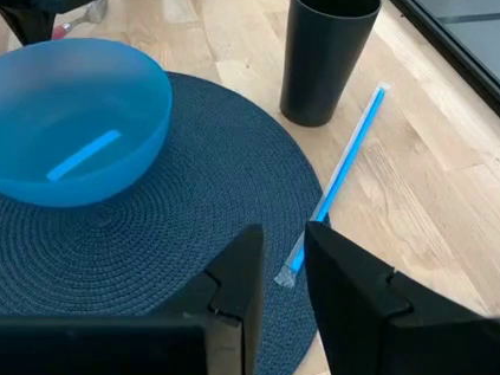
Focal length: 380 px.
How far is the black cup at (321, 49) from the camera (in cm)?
33.8
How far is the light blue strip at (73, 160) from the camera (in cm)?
34.3
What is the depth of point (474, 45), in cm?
207.0
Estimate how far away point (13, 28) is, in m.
0.380
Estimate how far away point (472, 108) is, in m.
0.441
